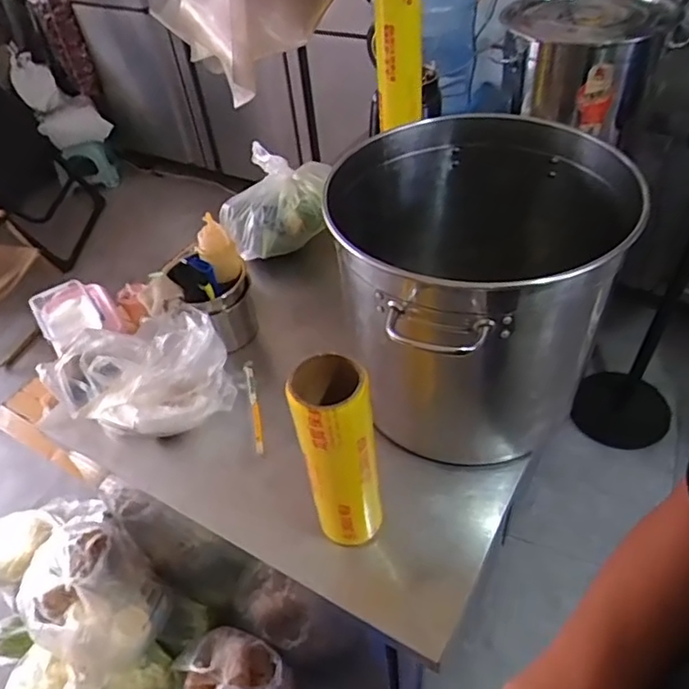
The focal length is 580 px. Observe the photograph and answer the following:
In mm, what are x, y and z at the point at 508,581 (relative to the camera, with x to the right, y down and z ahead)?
(445, 644, 1587)

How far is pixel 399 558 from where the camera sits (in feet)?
2.78

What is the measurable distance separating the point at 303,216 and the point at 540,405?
69.3 centimetres

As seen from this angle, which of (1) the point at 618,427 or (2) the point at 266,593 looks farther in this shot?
(1) the point at 618,427

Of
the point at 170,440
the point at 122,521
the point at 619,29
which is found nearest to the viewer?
the point at 170,440

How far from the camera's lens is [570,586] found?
1582mm

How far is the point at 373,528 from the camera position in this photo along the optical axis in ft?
2.77

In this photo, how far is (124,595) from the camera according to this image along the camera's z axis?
135.3 cm

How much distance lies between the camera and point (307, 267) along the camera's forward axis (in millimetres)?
1371

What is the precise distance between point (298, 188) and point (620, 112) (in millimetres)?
725

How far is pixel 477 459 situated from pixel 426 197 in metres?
0.45

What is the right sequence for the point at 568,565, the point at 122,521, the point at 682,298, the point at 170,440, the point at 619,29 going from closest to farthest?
the point at 170,440 < the point at 619,29 < the point at 122,521 < the point at 568,565 < the point at 682,298

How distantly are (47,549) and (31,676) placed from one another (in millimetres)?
277

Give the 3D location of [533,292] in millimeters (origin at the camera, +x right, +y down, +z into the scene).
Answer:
(211, -58, 650)

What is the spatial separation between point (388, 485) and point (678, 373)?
1430mm

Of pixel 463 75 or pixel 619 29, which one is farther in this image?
pixel 463 75

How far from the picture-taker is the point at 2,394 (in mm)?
2289

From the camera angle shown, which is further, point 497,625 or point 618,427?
point 618,427

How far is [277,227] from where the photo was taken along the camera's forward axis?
1.29m

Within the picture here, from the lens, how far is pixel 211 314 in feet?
3.53

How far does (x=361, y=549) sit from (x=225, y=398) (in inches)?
14.97

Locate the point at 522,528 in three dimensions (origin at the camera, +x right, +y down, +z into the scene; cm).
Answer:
(51.7, 53.4, 169.0)

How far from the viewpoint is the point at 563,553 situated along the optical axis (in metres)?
1.64
